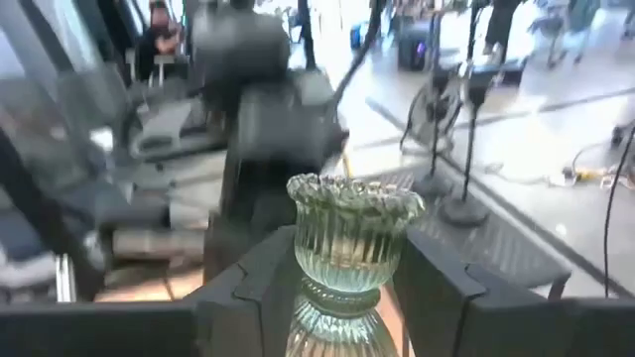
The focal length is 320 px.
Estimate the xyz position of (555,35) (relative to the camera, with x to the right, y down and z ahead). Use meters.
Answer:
(3.332, -2.007, 4.414)

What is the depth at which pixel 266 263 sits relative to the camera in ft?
0.241

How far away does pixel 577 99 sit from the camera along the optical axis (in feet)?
10.672

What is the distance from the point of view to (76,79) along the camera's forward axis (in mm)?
2402

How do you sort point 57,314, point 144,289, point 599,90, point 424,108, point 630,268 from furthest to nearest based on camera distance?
point 599,90 → point 424,108 → point 630,268 → point 144,289 → point 57,314

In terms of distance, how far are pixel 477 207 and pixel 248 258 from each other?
19.46 inches

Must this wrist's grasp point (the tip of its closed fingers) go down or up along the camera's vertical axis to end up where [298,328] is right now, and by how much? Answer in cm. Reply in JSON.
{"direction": "down", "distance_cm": 2.2}

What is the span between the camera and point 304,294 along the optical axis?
0.086 metres

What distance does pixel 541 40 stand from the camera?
459.0 cm

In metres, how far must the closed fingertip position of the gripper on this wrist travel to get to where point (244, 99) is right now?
0.138

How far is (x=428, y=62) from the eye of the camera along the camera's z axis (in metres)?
4.772

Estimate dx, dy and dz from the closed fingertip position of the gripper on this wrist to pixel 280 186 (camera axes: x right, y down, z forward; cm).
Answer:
(-3.2, -1.4, 8.9)

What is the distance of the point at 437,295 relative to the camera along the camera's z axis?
7.3 centimetres

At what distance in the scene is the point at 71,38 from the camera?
368.9cm

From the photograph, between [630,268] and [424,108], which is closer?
[630,268]

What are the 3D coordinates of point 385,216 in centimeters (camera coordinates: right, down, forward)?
(1.7, 0.9, 7.9)

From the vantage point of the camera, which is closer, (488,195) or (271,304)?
(271,304)

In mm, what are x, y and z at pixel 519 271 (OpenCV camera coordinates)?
(256, 114, 399)

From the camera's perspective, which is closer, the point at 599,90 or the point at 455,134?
the point at 455,134

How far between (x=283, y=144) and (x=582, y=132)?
340.4 cm

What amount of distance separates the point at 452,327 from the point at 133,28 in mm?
5183

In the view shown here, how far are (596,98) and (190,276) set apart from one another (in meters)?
4.165

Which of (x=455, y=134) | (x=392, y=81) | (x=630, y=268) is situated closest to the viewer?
(x=630, y=268)

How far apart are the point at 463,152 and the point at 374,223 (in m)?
2.894

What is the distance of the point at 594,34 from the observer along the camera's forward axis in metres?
4.743

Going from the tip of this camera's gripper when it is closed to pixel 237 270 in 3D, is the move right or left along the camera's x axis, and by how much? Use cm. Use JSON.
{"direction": "left", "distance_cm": 2.7}

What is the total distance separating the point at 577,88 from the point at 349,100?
2523 millimetres
